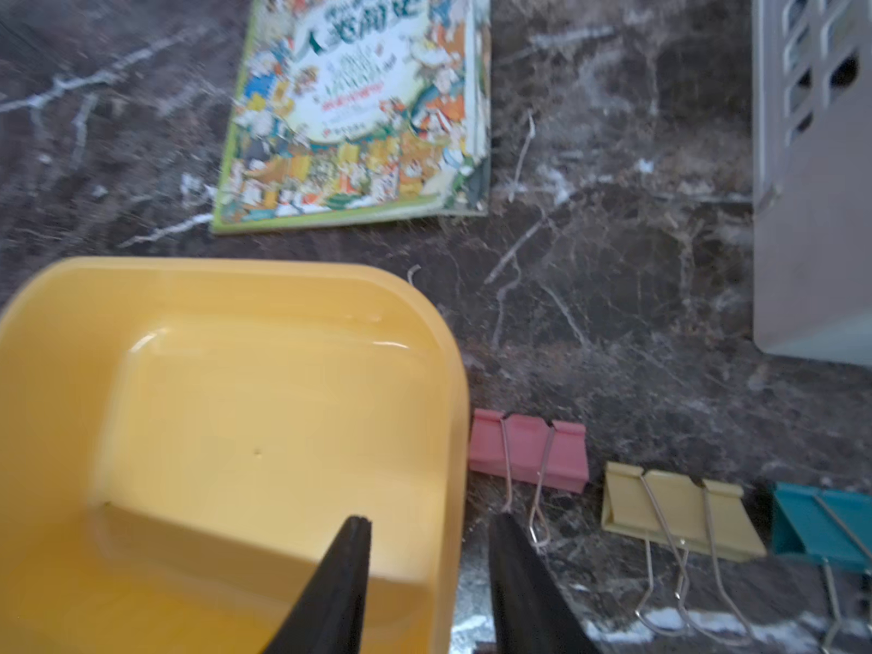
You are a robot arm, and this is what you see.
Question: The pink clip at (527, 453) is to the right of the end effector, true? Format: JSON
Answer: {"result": true}

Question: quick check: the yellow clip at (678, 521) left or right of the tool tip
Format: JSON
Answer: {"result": "right"}

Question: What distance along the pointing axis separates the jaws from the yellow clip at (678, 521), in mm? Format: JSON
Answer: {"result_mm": 34}

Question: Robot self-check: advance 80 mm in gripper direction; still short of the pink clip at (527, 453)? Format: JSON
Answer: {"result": false}

